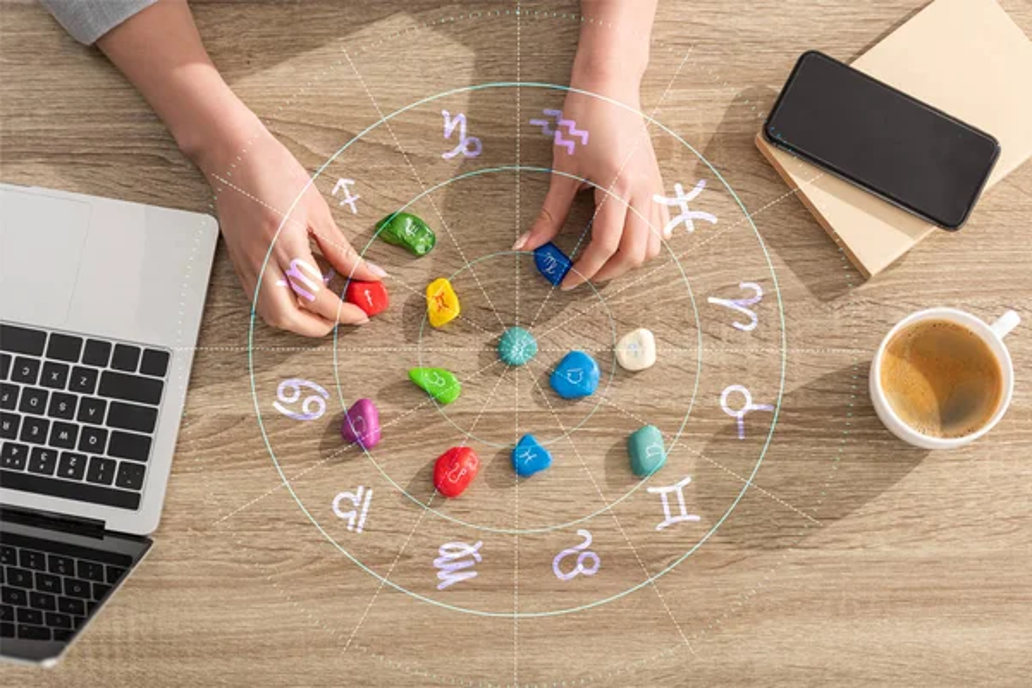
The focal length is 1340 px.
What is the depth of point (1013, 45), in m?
0.887
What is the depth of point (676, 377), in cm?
88.1
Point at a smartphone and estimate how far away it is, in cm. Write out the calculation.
Pixel: (881, 140)
Endpoints: (781, 92), (981, 188)
Span in pixels = √((981 - 781)² + (188 - 92)²) = 222 px
Physical span ≈ 14.5 cm
Distance = focal length × physical span / span in pixels = 1340 × 14.5 / 222 = 87.5 cm
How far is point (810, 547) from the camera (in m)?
0.872
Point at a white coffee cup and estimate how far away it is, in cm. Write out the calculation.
Pixel: (977, 329)
Endpoints: (886, 427), (1017, 313)
Span in pixels = √((1017 - 886)² + (427 - 313)²) = 174 px
Physical span ≈ 10.9 cm
Distance = focal length × physical span / span in pixels = 1340 × 10.9 / 174 = 83.9 cm
